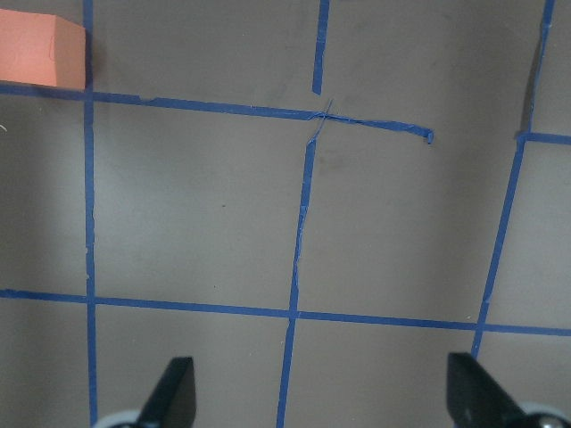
At what distance from the camera does the point at [343, 401] appear?
Answer:
I'd say 0.542 m.
Can you estimate how far the point at [146, 251] is from the point at [371, 235]?
Answer:
I get 0.266 m.
Report the depth value at the point at [146, 251].
Answer:
Roughly 0.488 m.
What distance is the point at [525, 95] from the camera at?
Answer:
I'd estimate 0.455 m.
